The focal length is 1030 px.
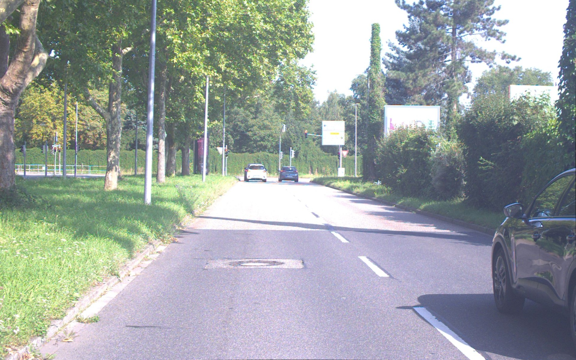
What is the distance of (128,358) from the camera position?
8158mm

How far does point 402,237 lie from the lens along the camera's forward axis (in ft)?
71.1

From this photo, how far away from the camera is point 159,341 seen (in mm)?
9008

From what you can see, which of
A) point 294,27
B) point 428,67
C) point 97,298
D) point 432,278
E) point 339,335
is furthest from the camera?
point 428,67

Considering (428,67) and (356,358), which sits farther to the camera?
(428,67)

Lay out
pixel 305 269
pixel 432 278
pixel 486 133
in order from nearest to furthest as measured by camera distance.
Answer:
pixel 432 278 → pixel 305 269 → pixel 486 133

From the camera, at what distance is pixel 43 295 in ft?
31.2

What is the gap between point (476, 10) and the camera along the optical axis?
7272 centimetres

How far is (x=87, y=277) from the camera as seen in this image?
37.9 ft

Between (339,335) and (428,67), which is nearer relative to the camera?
(339,335)

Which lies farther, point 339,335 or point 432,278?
point 432,278

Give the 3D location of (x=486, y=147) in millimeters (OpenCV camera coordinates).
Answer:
(5611, -812, 28824)

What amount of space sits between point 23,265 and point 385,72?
62188 millimetres

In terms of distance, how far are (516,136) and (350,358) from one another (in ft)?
59.6

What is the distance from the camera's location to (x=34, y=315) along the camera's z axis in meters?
8.49

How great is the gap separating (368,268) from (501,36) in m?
59.7

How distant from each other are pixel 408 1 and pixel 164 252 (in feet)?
198

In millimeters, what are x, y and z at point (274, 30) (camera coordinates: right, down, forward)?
(-425, -5358, 37986)

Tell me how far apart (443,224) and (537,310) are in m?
17.0

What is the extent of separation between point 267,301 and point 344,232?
11566 mm

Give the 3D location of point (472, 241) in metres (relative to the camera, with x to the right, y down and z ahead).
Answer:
(3.79, 1.31, 20.94)

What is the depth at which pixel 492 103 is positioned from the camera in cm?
2808

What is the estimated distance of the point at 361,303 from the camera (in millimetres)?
11465
